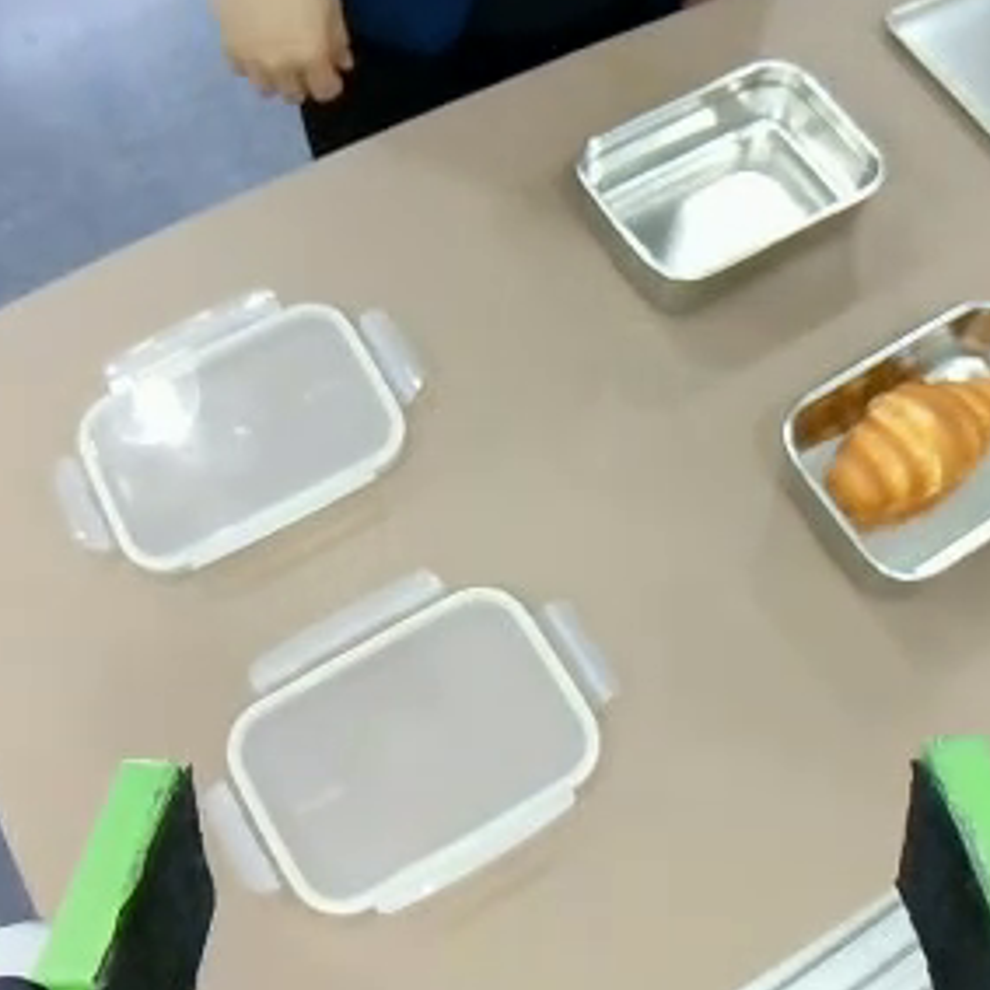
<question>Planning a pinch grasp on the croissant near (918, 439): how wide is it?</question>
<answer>Probably around 7.4 centimetres.</answer>
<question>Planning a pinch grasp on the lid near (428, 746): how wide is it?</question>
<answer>Probably around 19.2 centimetres.</answer>
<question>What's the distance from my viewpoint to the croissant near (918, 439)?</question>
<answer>Roughly 72.4 centimetres from the viewpoint.</answer>
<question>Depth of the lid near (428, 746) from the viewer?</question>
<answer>68.1 centimetres or so.</answer>
